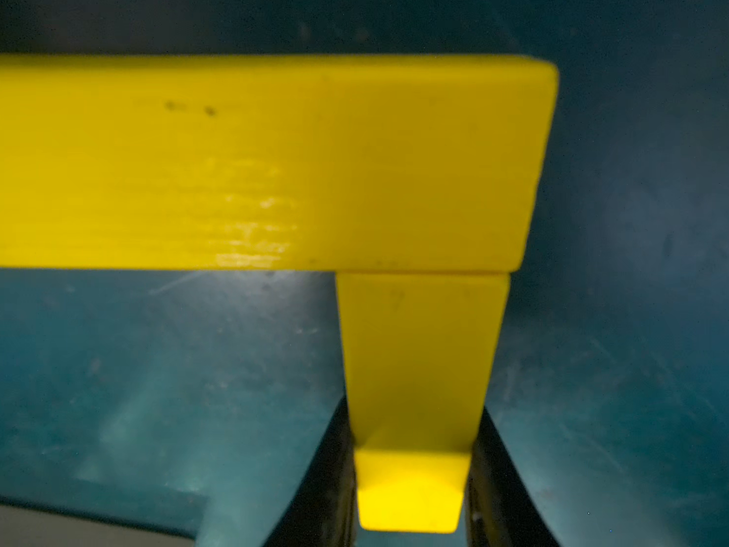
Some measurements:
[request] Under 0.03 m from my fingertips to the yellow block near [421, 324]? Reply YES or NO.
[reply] NO
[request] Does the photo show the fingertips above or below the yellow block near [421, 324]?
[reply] below
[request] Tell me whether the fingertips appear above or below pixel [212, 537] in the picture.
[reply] above
